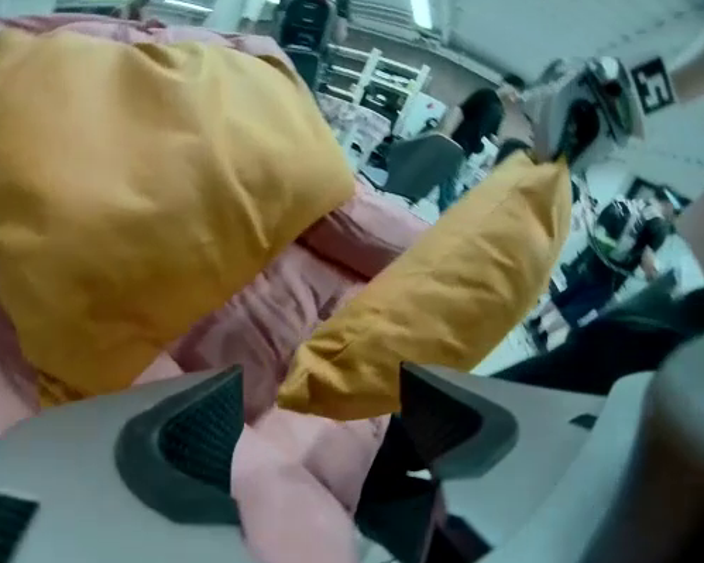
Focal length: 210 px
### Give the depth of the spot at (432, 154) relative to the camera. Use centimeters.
98 centimeters

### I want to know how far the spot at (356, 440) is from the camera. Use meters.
0.26 meters

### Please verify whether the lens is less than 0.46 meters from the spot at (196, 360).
Yep

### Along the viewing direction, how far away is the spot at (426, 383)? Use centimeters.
7 centimeters

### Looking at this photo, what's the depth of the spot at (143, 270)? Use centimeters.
9 centimeters

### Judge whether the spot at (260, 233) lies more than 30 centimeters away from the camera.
Nope

